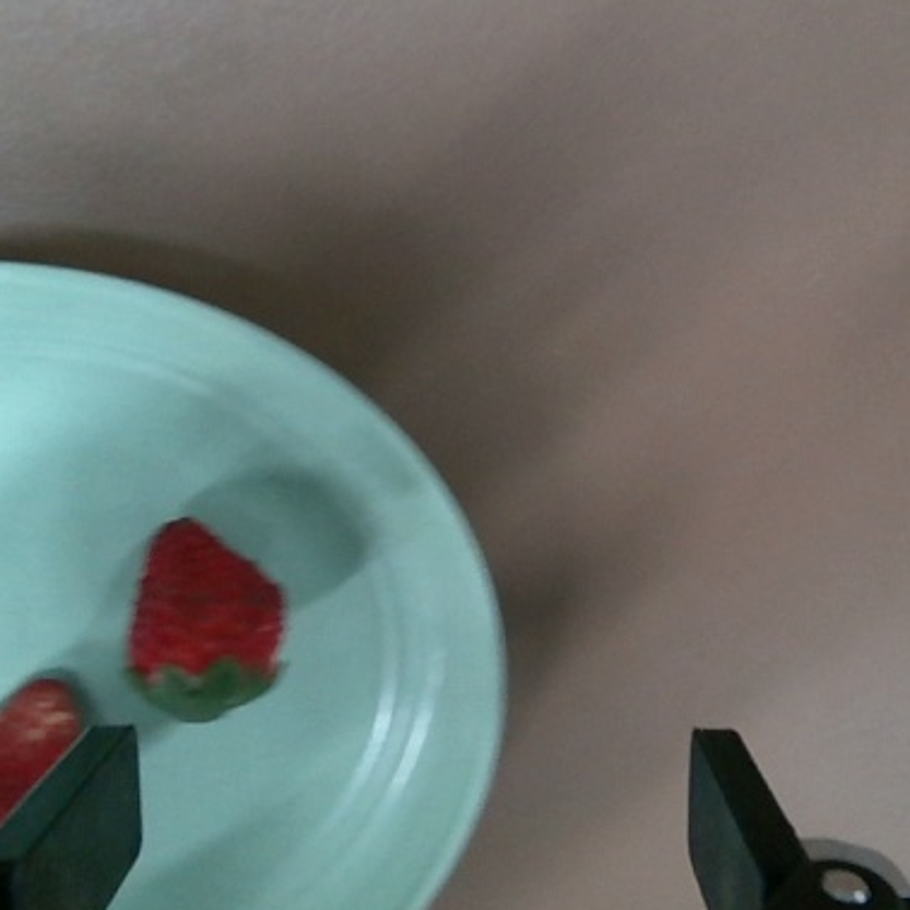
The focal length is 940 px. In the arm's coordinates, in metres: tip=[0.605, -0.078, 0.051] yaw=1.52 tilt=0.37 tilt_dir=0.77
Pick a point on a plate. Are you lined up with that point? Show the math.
Plate: at (400, 533)
Going straight down, the gripper lands at: (372, 609)
Error right in the image: about 0.007 m
Error up in the image: about 0.020 m
Image right, in the arm's axes = (cos(yaw), sin(yaw)) = (cos(1.52), sin(1.52)) = (0.051, 0.999)
Image up, in the arm's axes = (-sin(yaw), cos(yaw)) = (-0.999, 0.051)
Move = error right * image right + error up * image up = 0.007 * (0.051, 0.999) + 0.020 * (-0.999, 0.051) = (-0.020, 0.008) m
Target = tip + move = (0.605, -0.078) + (-0.020, 0.008) = (0.585, -0.070) m
Distance to move = sqrt((-0.020)^2 + 0.008^2) = 0.022 m
Lined up (within 0.02 m)? 0.022 >= 0.02, so no
